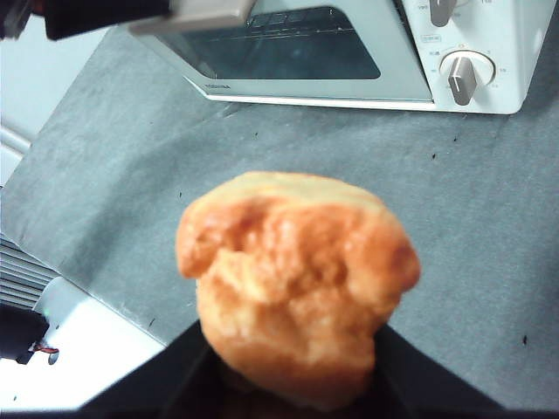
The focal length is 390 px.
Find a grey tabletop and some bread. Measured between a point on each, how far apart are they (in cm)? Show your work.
Grey tabletop: pixel (489, 236), depth ≈ 30.0 cm
Bread: pixel (296, 283), depth ≈ 7.3 cm
Gap in the image plane ≈ 15.2 cm
Depth gap = 30.0 − 7.3 = 22.7 cm
Straight-line distance = √(gap in the image plane² + depth gap²) = √(15.2² + 22.7²) = 27.3 cm
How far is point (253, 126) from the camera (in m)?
0.492
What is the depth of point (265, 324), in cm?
7.1
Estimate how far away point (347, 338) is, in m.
0.075
